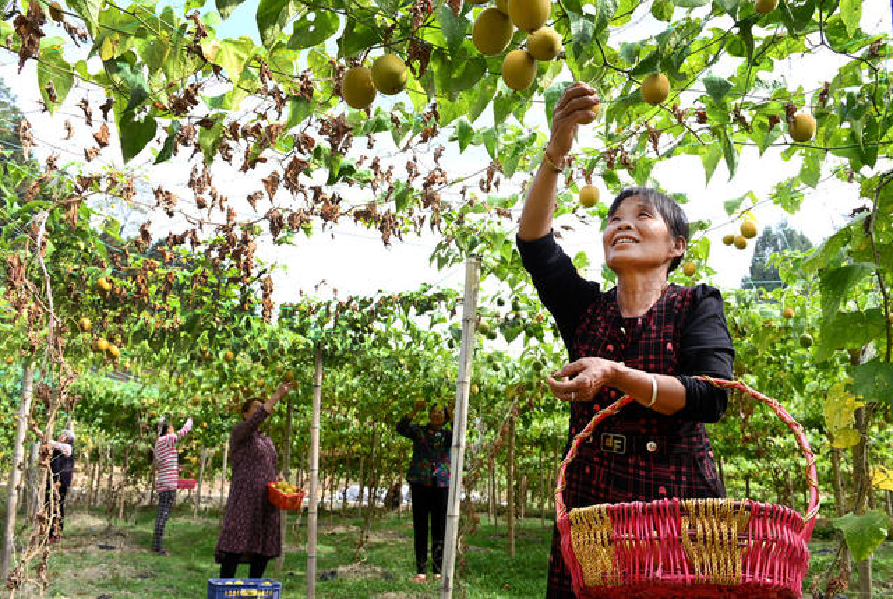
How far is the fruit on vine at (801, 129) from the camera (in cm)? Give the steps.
Edge pixels: (803, 111), (803, 142)
True size ≈ 8.3 cm
Apparent size = 142 − 111 = 31 px
Focal length ≈ 680 px
Depth = focal length × true size / apparent size = 680 × 8.3 / 31 = 182.1 cm
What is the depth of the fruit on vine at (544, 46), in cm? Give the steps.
Edge pixels: (525, 45), (562, 45)
True size ≈ 6.4 cm
Apparent size = 562 − 525 = 37 px
Depth = focal length × true size / apparent size = 680 × 6.4 / 37 = 117.6 cm
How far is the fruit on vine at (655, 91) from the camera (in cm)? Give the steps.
Edge pixels: (655, 73), (655, 105)
True size ≈ 7.1 cm
Apparent size = 105 − 73 = 32 px
Depth = focal length × true size / apparent size = 680 × 7.1 / 32 = 150.9 cm
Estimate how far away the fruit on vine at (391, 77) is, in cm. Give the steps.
Edge pixels: (389, 53), (389, 95)
True size ≈ 8.0 cm
Apparent size = 95 − 53 = 42 px
Depth = focal length × true size / apparent size = 680 × 8.0 / 42 = 129.5 cm
